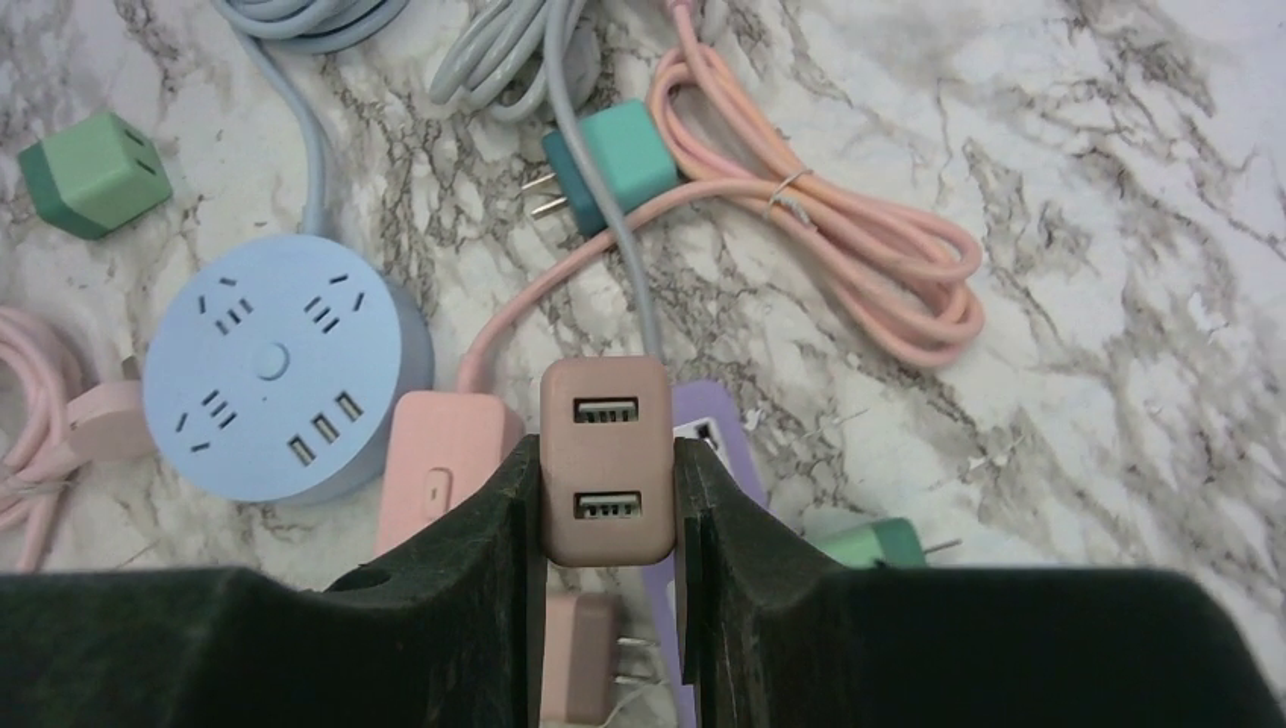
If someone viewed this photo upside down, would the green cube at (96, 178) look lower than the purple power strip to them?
Yes
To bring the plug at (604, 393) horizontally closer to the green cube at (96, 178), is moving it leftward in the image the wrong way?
No
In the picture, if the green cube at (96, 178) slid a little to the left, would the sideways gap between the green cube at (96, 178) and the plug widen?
Yes
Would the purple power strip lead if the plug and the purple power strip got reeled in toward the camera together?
No
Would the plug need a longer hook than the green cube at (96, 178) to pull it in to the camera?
No
